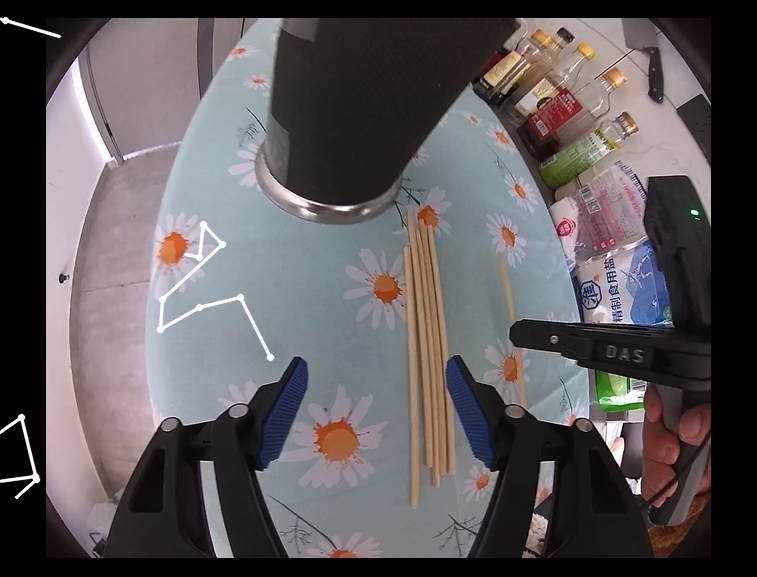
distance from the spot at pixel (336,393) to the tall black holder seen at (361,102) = 6.1 inches
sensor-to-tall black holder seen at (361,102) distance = 3.4 inches
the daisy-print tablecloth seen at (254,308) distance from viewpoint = 5.5 inches
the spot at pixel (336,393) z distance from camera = 5.7 inches
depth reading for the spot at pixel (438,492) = 5.9 inches
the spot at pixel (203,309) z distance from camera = 5.0 inches
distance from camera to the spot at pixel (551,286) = 9.9 inches
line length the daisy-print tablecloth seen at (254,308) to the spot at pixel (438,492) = 7.3 inches
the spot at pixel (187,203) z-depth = 5.3 inches
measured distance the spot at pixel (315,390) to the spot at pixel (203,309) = 3.3 inches
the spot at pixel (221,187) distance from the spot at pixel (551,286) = 13.3 inches
